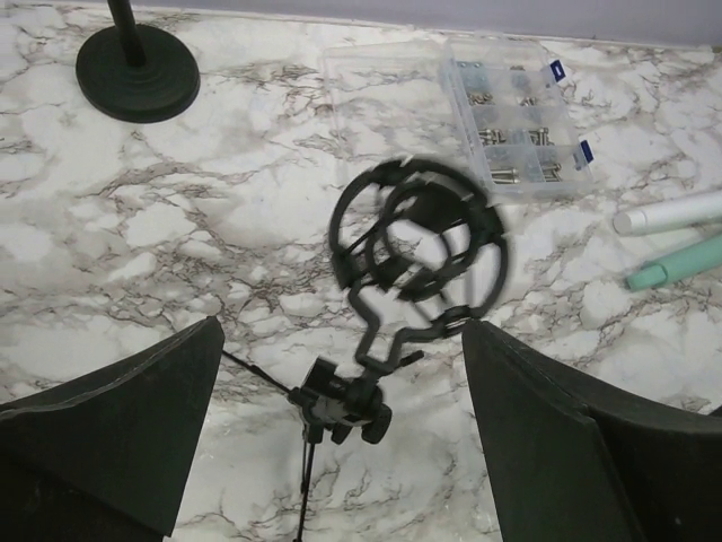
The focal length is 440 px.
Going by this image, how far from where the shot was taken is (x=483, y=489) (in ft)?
1.263

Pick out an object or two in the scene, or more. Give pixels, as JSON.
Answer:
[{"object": "empty ring-shaped shock mount", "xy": [414, 248]}]

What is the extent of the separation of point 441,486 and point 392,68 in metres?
0.450

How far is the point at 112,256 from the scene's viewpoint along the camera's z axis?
0.373m

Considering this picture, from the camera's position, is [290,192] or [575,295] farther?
[575,295]

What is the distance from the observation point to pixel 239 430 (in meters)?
0.353

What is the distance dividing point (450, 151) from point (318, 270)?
212 millimetres

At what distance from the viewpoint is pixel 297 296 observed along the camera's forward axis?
0.401m

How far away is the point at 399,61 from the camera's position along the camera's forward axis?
52.6 cm

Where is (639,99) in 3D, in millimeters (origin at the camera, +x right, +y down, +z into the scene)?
(386, -247, 612)

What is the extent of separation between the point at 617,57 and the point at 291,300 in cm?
59.8

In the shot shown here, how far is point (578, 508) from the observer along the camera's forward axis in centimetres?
7.4

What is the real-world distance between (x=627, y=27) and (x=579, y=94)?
154 mm

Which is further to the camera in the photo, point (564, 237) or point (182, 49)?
point (564, 237)

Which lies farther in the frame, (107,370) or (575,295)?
(575,295)

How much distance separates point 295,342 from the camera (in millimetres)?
387

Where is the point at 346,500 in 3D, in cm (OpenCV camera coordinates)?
(-1.4, 18.1, 35.6)

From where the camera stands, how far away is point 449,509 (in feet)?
1.223
